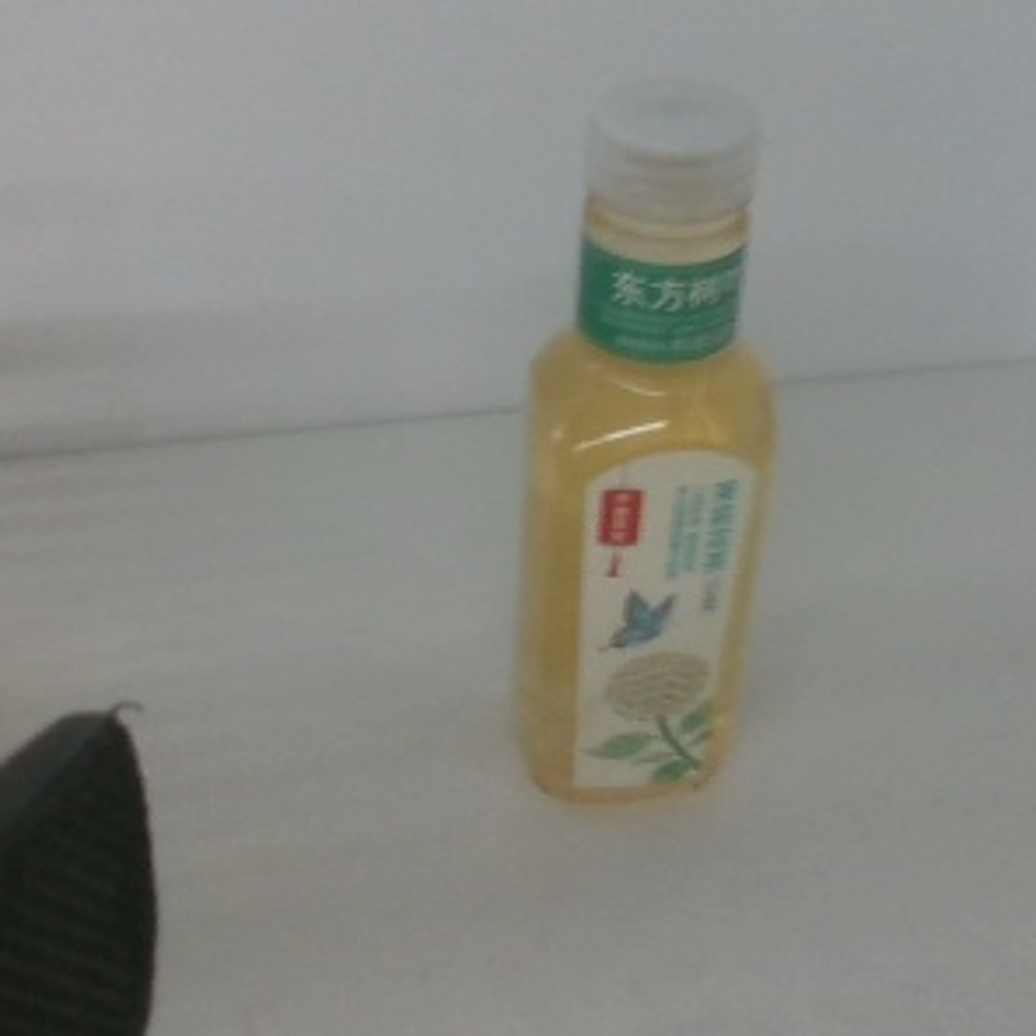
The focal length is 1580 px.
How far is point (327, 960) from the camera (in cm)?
41.6
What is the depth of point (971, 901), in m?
0.441
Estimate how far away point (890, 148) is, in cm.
59.9
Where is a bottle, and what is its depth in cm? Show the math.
Pixel: (656, 393)
Edge pixels: (531, 435), (772, 450)
Size in pixels = √((772 − 531)² + (450 − 435)²) = 241 px
Real size ≈ 6.1 cm
Distance = focal length × real size ÷ size in pixels = 1580 × 6.1 ÷ 241 = 40.0 cm
